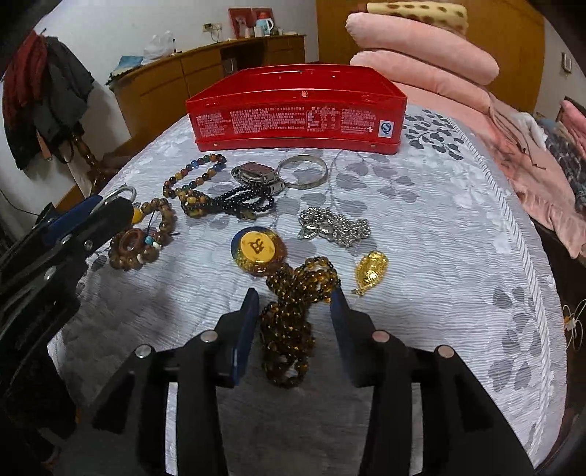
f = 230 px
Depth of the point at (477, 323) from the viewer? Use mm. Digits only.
101
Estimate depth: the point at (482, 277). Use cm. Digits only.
12
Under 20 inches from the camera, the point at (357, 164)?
yes
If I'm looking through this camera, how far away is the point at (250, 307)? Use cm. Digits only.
10
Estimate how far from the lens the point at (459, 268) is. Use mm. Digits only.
128
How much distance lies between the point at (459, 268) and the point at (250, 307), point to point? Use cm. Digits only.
14
